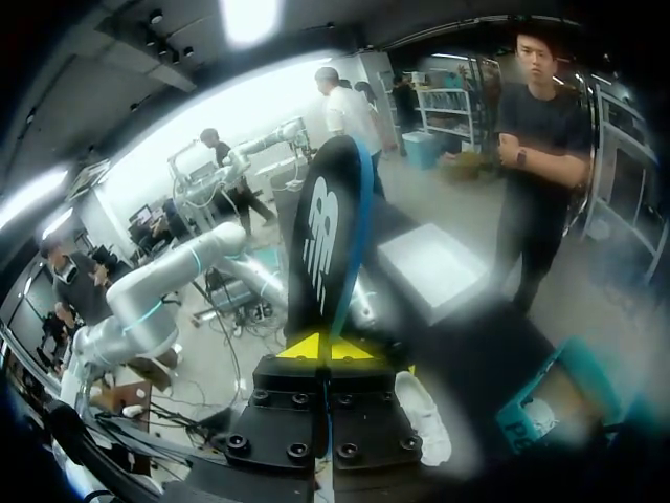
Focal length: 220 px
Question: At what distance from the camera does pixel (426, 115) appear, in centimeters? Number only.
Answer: 319.2

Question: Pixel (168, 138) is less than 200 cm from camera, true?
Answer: Nope

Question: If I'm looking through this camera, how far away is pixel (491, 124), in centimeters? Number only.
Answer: 221.1

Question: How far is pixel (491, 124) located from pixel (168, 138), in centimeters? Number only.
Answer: 570.8

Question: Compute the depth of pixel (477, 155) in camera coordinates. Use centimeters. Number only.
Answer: 257.7

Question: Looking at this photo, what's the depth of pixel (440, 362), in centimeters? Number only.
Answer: 54.2

